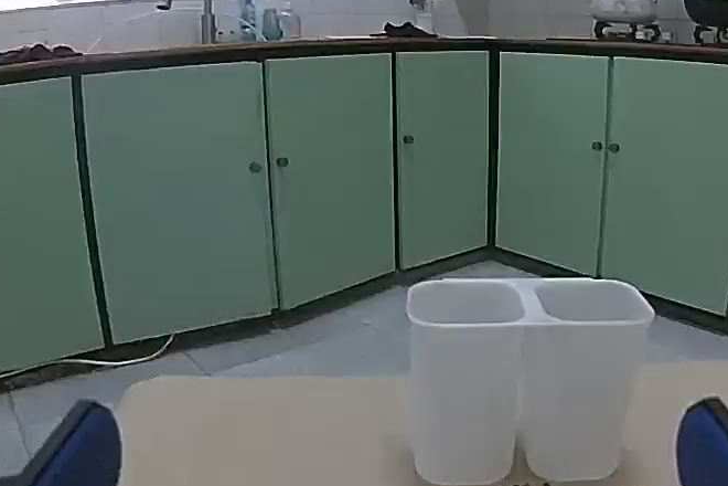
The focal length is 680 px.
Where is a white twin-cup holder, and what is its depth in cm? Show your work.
Location: (527, 365)
Endpoints: (409, 382), (633, 382)
Apparent span = 633 - 409 = 224 px
True span ≈ 14.0 cm
Distance from the camera = focal length · true span / apparent span = 680 · 14.0 / 224 = 42.5 cm
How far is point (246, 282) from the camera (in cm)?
179.1
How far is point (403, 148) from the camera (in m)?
2.081
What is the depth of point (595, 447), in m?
0.411
